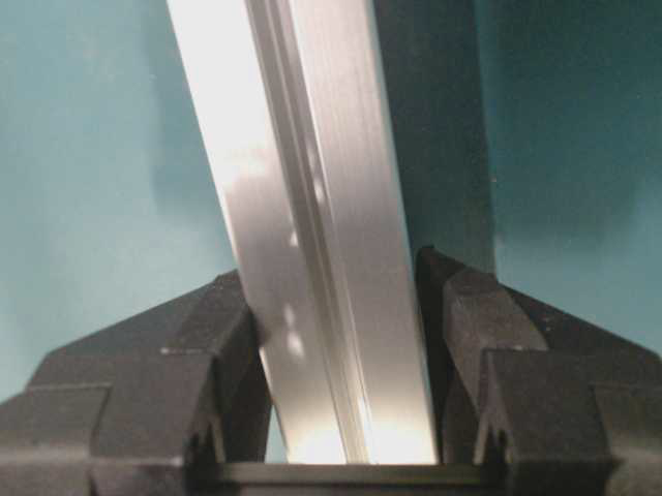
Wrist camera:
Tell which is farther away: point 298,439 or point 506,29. Given point 298,439 and point 506,29, the farther one from the lens is point 506,29.
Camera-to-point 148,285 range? From where the picture was taken, point 148,285 is about 18.3 cm away.
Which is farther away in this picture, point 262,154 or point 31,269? Between point 262,154 and point 31,269, the object deeper in the scene is point 31,269.
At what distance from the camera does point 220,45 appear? Point 220,45 sits 10.3 cm from the camera.
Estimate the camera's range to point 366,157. The depth of point 366,157 is 10.6 cm.
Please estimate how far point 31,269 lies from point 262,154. The 3D distance between point 31,269 and point 262,154 comes to 10.4 cm.
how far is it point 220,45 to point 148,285 A string stretched from point 220,45 to point 148,285 would measure 9.5 cm.
